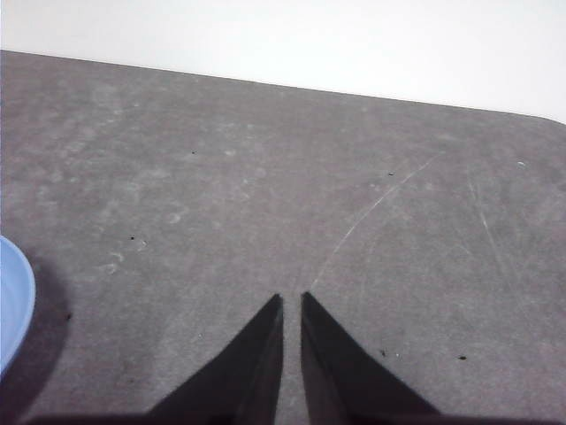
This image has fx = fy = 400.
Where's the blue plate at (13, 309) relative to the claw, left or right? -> Left.
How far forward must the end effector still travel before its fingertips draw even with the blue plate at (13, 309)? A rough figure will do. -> 4 inches.
